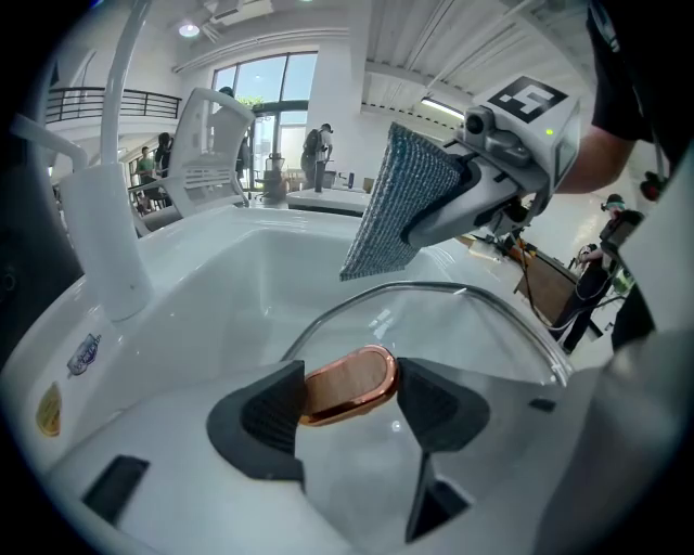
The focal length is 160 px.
Tell me the distance between the scourer at [396, 207] and the point at [300, 128].

5270 mm

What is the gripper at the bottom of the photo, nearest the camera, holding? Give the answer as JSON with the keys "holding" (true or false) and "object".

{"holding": true, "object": "the oval handle of a clear lid"}

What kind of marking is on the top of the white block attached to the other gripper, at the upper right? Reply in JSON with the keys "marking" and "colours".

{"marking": "square fiducial marker", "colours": ["black", "white"]}

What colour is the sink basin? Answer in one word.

White

How far does the camera sit from the point at [273, 155]?

3598 mm

What's the camera depth reading for the point at [360, 173]?

4039 mm

Work out whether the scourer at [396, 207] or the point at [339, 252] is the more distant one.

the point at [339, 252]

